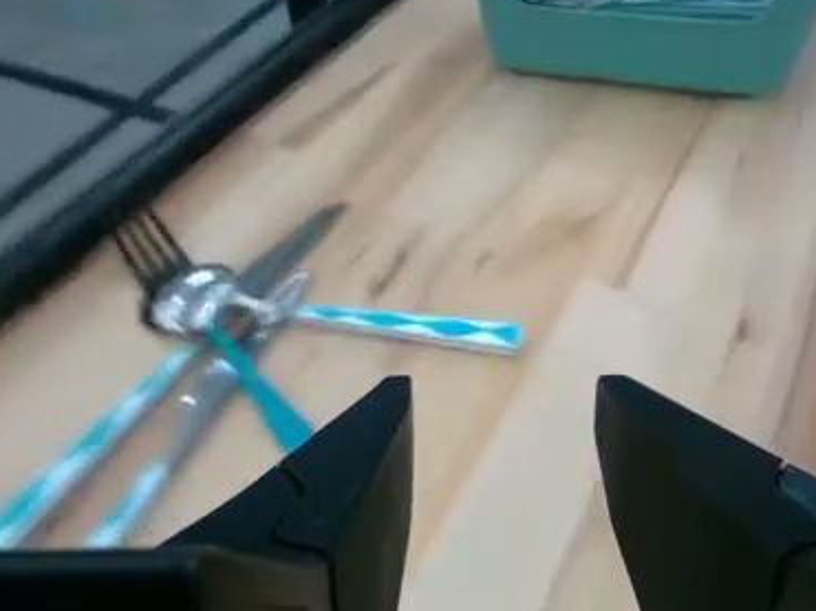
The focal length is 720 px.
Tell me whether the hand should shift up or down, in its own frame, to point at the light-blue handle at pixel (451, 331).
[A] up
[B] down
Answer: [B]
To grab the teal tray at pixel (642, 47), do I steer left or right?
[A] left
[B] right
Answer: [B]
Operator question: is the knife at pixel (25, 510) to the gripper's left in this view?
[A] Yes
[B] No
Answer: [A]
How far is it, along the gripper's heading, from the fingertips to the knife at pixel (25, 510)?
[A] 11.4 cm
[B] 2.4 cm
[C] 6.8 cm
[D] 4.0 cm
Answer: [A]
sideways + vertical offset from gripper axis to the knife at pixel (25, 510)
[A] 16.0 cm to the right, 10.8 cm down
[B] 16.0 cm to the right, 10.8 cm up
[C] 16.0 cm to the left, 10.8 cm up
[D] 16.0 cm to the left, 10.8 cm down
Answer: [D]
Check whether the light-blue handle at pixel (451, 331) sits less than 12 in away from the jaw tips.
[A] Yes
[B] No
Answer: [A]
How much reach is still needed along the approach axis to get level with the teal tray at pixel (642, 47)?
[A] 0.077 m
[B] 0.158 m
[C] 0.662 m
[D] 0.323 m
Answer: [D]
